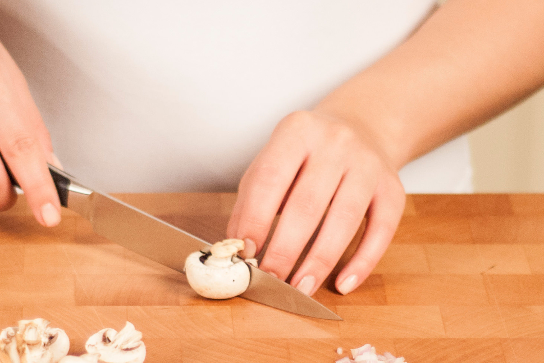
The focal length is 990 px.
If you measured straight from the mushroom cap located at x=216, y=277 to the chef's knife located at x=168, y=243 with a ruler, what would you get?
approx 4.7 centimetres
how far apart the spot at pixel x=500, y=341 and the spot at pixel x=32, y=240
Looks like 28.7 centimetres.
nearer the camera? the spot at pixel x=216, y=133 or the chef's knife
That's the chef's knife.
